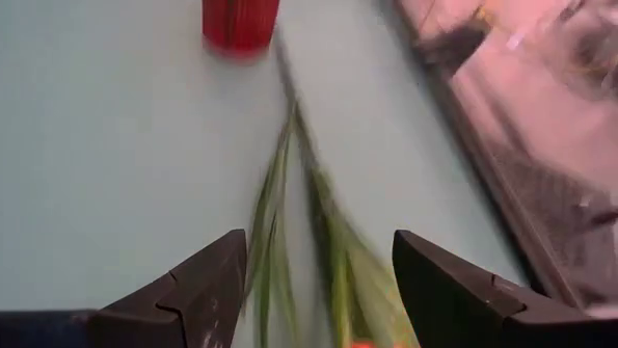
To point right at the red vase, I need to shift five centimetres left and eight centimetres up.
The approach-axis offset between the TCP and the red vase is sixteen centimetres.
